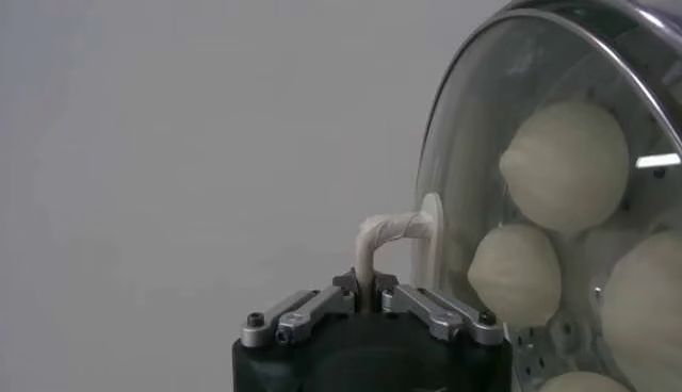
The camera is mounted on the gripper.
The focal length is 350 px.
(1) How far back from the lens is the spot at column 260, row 34? Reply in plain English.
Solution: Roughly 45.3 centimetres.
(2) Estimate the camera's range to the spot at column 396, row 45. Reply in plain English.
Solution: Depth: 46.1 centimetres.
(3) How far is the spot at column 259, row 152 from where the picture was taken? Reply in plain English.
Solution: That's 46.1 centimetres.
